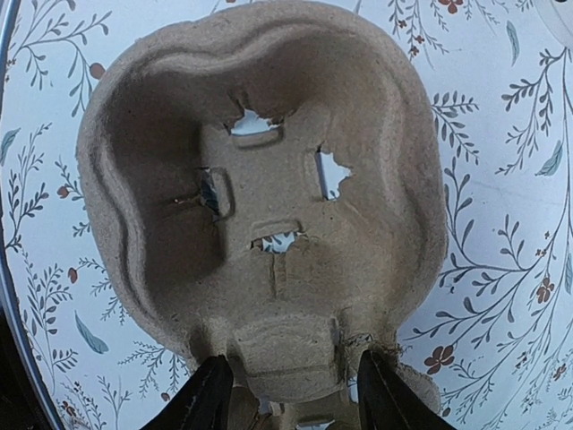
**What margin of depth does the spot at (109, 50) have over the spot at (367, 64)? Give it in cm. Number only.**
3.6

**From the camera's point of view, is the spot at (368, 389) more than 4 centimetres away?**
yes

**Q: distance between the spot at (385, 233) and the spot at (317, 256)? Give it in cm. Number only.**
3.2

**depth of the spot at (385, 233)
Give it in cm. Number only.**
9.2

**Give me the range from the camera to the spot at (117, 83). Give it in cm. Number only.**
7.0

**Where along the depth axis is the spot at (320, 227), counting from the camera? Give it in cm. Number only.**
12.2

